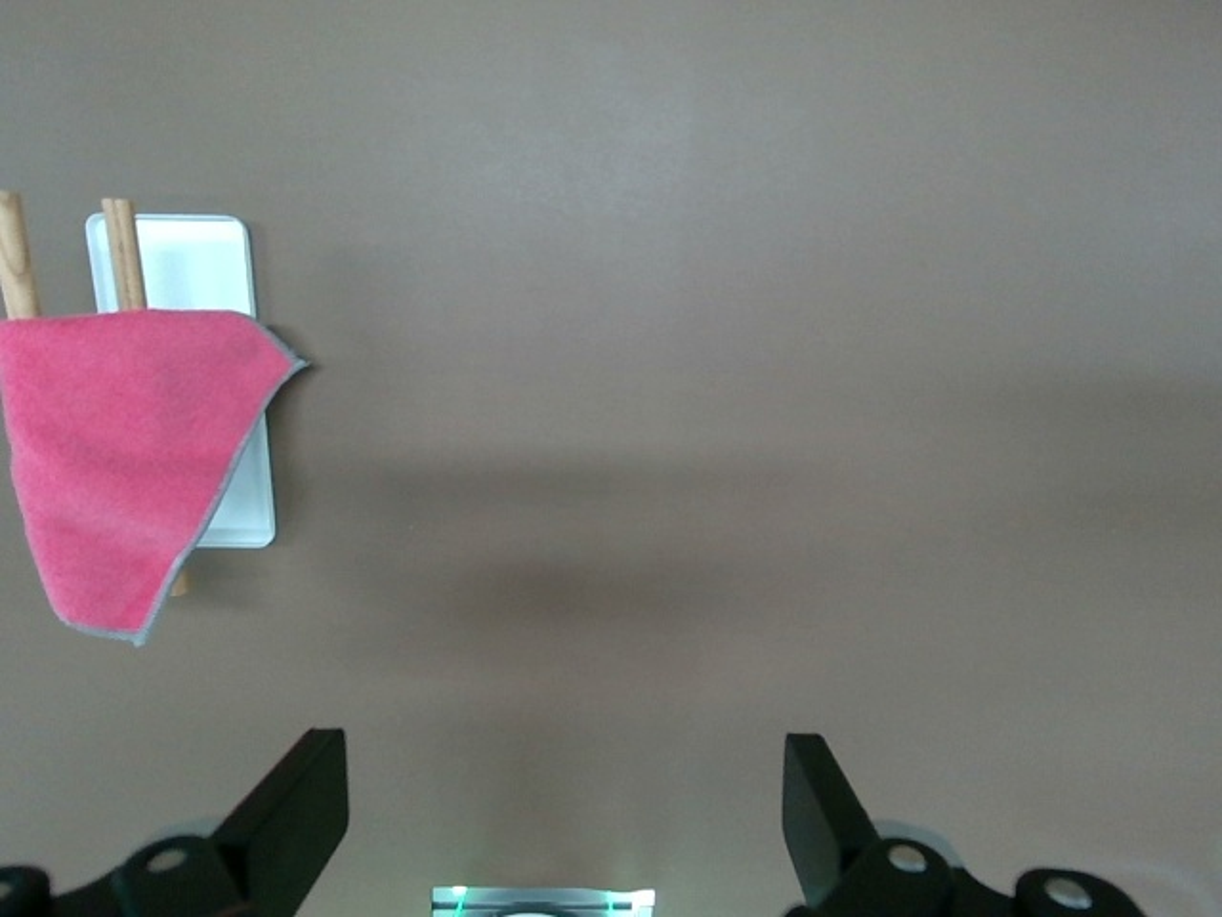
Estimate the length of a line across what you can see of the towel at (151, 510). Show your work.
Actual span: about 19.2 cm
Endpoints: (151, 310), (151, 623)
Span in pixels = 623 - 310 = 313 px
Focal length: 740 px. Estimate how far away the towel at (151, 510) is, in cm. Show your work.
Distance from the camera = focal length * actual span / span in pixels = 740 * 19.2 / 313 = 45.4 cm
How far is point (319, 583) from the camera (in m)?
0.577
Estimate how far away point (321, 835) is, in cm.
13.8
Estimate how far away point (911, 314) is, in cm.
54.4
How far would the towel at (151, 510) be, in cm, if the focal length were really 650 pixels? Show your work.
Distance from the camera = focal length * actual span / span in pixels = 650 * 19.2 / 313 = 39.9 cm
